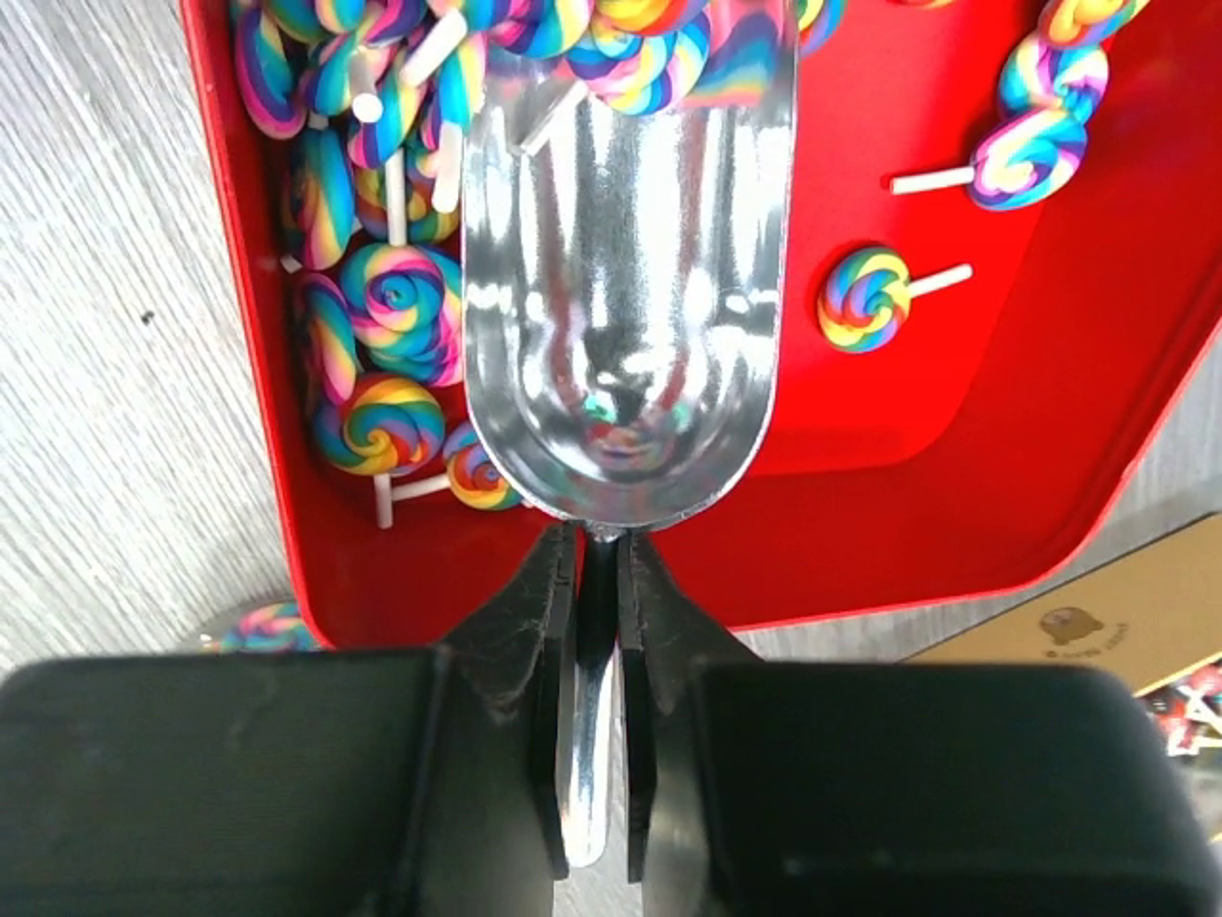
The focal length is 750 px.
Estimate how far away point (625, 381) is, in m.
0.139
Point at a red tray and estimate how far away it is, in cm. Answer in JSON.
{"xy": [936, 467], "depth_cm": 22.6}
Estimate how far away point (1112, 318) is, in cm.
18.0
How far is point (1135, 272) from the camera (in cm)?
17.4
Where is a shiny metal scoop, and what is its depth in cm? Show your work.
Pixel: (625, 247)
Opposite edges: (618, 534), (629, 118)
Apparent size = √((629 - 618)² + (534 - 118)²) = 416 px
True size ≈ 7.3 cm
Distance from the camera = focal length · true size / apparent size = 750 · 7.3 / 416 = 13.2 cm
